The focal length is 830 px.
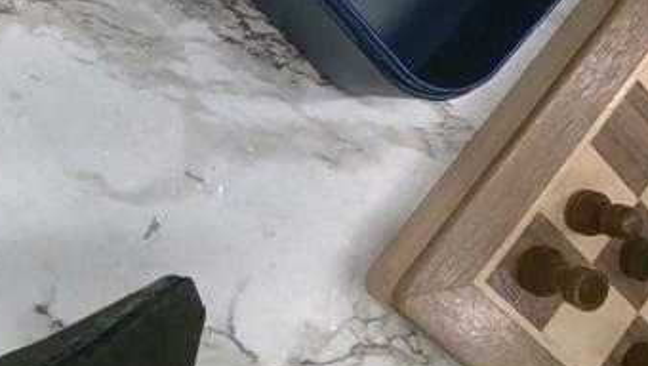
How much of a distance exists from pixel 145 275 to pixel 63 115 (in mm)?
51

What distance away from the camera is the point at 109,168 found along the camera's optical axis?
0.249m

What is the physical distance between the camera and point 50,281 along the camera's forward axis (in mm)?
248

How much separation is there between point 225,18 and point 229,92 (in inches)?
0.86

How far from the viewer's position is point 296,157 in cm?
26.5

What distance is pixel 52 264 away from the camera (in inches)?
9.73

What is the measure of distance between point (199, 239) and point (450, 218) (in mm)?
77

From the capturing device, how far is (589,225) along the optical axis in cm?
26.6

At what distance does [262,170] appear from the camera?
263 mm

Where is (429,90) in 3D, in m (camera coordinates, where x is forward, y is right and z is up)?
(0.214, 0.028, 0.024)

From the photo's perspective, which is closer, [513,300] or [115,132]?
[115,132]

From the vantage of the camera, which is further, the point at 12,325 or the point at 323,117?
the point at 323,117

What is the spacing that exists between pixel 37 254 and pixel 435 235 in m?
0.114

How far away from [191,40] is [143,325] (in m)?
0.137

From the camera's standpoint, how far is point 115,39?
9.63 inches

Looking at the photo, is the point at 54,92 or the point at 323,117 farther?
the point at 323,117

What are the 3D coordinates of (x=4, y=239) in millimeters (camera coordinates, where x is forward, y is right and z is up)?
(242, -84, -15)

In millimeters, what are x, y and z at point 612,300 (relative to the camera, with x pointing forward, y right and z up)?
(283, 103, -42)

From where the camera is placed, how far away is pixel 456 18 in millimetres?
273

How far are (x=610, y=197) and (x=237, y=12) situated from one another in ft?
0.453

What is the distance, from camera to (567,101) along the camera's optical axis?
265 millimetres
